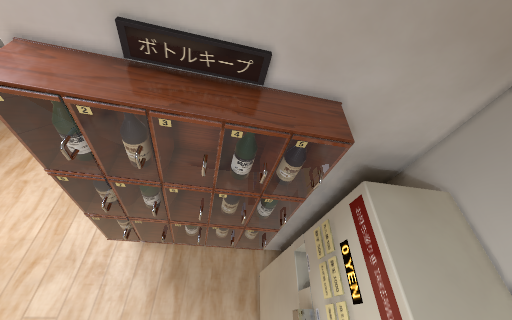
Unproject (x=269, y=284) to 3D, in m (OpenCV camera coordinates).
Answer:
(0.100, 0.921, 1.653)

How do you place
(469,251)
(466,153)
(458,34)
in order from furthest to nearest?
(466,153) → (469,251) → (458,34)

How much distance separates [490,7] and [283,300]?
1512 millimetres

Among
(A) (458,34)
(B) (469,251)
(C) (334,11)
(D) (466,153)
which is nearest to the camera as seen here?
(C) (334,11)

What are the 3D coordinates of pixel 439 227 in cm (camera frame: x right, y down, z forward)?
(59.9, 22.0, 72.9)

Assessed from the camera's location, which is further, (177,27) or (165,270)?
(165,270)

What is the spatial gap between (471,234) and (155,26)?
1.147 metres

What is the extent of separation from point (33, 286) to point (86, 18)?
1990 mm

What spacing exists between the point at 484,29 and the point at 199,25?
739 mm

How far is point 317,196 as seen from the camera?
50.82 inches

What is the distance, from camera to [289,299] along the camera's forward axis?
4.137ft

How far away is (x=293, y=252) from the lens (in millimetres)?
1296

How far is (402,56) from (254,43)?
424 millimetres

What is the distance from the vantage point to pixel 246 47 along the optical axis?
0.606m

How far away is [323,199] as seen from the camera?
1.320 m

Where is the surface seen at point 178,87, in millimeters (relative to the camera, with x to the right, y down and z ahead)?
(-215, -201, 619)

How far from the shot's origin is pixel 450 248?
0.689 metres

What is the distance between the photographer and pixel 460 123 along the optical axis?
0.841m

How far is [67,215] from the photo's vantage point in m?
1.907

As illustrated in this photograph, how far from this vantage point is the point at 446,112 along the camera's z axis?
0.799 metres

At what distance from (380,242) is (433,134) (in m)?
0.530

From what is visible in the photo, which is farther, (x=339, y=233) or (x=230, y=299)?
(x=230, y=299)

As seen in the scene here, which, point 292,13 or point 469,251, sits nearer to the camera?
point 292,13
